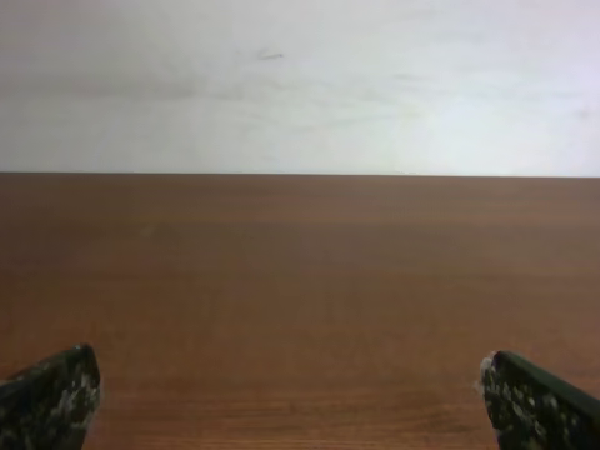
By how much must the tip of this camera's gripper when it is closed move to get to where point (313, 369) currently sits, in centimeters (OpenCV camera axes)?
(1.1, 7.5, 21.1)

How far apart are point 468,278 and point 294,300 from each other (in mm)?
177

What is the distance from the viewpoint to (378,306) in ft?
1.208

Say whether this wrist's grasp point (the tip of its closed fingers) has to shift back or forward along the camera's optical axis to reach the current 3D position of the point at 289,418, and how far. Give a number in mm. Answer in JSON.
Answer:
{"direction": "forward", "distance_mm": 175}

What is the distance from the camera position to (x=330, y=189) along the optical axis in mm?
582

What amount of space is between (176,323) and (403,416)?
0.642ft

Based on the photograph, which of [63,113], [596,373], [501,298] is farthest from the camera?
[63,113]

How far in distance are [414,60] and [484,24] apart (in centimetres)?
9.7

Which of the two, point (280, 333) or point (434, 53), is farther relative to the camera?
point (434, 53)

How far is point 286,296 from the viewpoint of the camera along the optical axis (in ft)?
1.239

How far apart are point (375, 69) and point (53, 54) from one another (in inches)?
17.29

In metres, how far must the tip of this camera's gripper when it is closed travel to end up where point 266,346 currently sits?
0.240

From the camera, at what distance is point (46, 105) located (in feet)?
1.908

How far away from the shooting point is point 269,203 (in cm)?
54.5

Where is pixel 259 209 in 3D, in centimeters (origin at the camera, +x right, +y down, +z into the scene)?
(-5.3, -2.0, 53.0)

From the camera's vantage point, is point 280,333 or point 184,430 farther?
point 280,333

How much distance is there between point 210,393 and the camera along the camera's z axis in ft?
0.943

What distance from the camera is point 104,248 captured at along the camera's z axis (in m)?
0.447

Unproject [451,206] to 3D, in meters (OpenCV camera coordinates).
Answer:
(0.203, -0.024, 0.541)

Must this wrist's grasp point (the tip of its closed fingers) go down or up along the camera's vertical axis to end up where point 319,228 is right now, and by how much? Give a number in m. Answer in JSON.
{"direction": "up", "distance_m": 0.030}

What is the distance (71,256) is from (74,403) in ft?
1.315

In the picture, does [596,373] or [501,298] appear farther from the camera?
[501,298]

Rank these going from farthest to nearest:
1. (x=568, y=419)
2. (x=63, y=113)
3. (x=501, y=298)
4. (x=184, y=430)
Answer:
(x=63, y=113) > (x=501, y=298) > (x=184, y=430) > (x=568, y=419)

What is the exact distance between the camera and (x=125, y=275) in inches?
15.93

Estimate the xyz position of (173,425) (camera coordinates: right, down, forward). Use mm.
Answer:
(-84, 132, 265)

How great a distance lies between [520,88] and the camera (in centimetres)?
56.5

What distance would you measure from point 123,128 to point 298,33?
28.8cm
